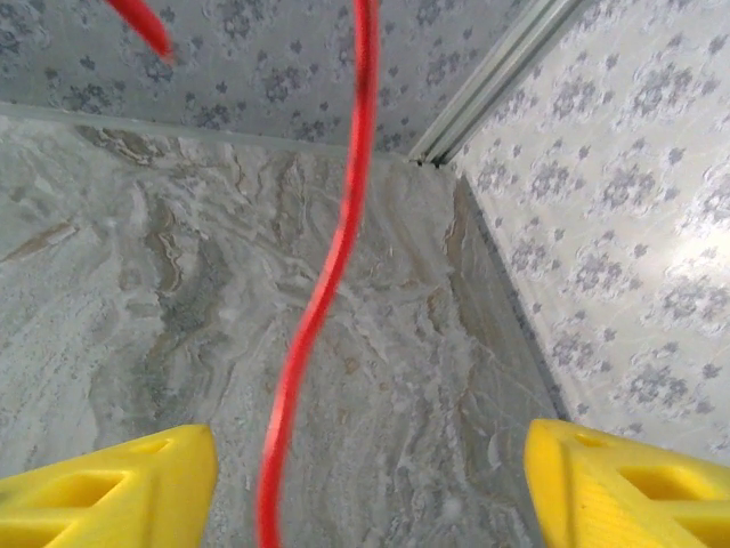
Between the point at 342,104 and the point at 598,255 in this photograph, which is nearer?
the point at 598,255

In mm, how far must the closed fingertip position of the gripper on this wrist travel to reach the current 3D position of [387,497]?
282

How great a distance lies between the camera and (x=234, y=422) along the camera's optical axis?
31.6 centimetres

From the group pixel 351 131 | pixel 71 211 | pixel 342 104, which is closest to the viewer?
pixel 71 211

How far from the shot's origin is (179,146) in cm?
40.6

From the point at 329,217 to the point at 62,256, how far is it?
0.229 meters

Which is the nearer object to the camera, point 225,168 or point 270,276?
point 270,276

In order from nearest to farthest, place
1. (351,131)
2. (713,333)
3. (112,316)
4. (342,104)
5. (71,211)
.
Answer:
1. (112,316)
2. (71,211)
3. (713,333)
4. (342,104)
5. (351,131)

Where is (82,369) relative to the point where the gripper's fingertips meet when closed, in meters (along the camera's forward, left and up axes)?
(0.195, 0.187, -0.027)

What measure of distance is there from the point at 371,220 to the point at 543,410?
26.6 centimetres

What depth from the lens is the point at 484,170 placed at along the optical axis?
570 millimetres

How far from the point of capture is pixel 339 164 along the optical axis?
0.492 meters

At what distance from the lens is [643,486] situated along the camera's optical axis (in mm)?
71

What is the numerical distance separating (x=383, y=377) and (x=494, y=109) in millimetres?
364

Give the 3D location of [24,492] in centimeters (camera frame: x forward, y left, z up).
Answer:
(6.5, 5.0, -3.2)

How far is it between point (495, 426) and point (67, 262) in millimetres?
383

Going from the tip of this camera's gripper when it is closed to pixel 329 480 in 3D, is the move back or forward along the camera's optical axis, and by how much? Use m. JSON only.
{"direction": "forward", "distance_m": 0.233}

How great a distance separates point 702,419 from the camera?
0.373 meters

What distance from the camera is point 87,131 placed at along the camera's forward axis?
0.370 m

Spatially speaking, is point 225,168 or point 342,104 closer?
point 225,168

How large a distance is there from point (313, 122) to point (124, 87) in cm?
19.9

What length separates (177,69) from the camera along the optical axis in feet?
1.372

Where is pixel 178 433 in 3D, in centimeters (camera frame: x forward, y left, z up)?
(8.5, 3.6, -3.1)

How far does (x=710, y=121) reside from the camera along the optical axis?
36.2 cm

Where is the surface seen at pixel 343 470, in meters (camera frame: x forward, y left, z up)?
(0.335, 0.017, -0.148)

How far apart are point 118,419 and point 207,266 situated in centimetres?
13.1

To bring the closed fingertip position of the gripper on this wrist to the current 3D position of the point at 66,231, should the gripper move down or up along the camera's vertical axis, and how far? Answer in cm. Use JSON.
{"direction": "up", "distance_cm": 6.7}
